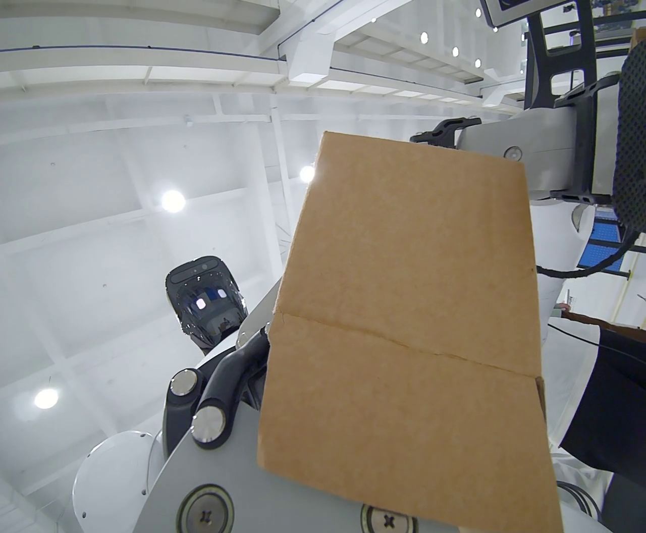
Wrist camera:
distance the spot at (145,411) and the spot at (361,15)
I need it in feet.
29.2
How much more remote from the camera is the spot at (258,115) than the spot at (361,15)? I need it in feet.
6.0
What's the z-distance of the spot at (169,65) from the camera? I need it in feet.
12.1
How far would I have to move to get from the spot at (169,65) to the spot at (118,115) in a straight line? I need it in feet.
4.8
Is the spot at (126,364) nearer the camera than the spot at (118,115), or is it the reverse?
spot at (118,115)
how far away is the spot at (126,364) from the spot at (258,115)
I need it in feet.
20.2
Work out how far the spot at (400,12) is from the camera's viewpoint. I need it in feet.
16.9
How far off is the spot at (145,411) from whoever took this picture? I need it in feet.
18.3
